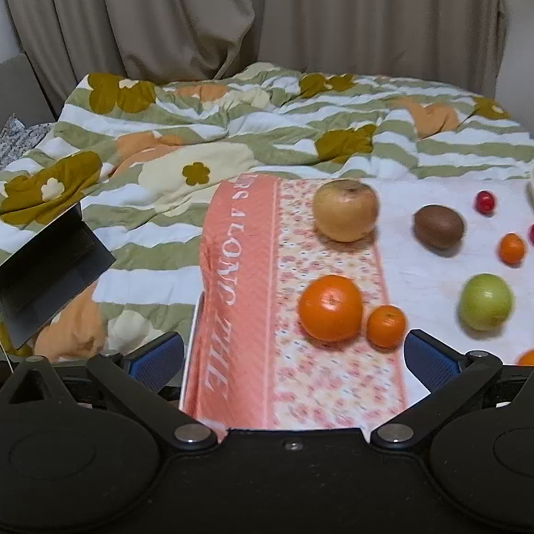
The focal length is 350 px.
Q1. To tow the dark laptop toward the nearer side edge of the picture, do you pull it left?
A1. yes

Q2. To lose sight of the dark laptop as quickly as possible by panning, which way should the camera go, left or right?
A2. right

